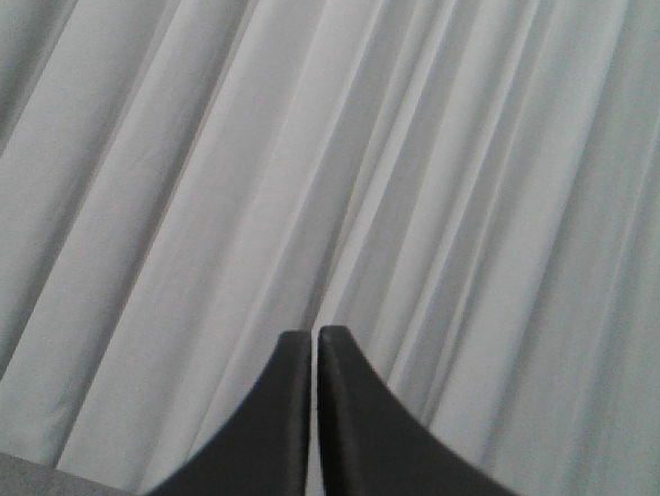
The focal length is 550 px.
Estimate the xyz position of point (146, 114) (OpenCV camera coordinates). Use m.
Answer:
(-0.264, -0.193, 0.787)

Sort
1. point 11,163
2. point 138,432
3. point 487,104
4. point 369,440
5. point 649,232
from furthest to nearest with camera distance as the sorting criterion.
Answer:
1. point 649,232
2. point 487,104
3. point 138,432
4. point 11,163
5. point 369,440

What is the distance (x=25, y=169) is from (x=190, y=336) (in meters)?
0.335

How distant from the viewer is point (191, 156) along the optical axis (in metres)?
0.818

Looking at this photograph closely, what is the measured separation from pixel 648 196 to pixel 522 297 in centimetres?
27.9

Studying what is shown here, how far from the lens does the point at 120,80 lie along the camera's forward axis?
0.799 m

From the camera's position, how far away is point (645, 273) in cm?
94.8

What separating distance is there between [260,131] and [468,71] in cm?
33.9

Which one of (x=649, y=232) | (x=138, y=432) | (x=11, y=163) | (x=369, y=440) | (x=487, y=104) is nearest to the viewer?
(x=369, y=440)

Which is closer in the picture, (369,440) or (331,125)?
(369,440)

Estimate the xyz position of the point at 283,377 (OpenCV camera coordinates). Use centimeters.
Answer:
(-0.8, 2.2, 9.4)

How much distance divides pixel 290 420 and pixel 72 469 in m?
0.844

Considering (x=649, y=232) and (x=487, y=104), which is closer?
(x=487, y=104)

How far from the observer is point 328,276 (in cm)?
84.7

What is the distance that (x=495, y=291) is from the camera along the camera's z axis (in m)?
0.889

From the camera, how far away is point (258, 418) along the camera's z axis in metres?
0.082

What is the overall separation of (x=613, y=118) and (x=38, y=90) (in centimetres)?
88.3

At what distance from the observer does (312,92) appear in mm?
826

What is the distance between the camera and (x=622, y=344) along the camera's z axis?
957 mm

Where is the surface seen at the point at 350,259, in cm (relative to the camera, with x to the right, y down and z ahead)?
(3.1, 1.7, 83.5)

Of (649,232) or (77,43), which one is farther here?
(649,232)

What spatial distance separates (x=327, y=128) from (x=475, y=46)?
0.267m

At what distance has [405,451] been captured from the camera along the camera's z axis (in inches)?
2.94
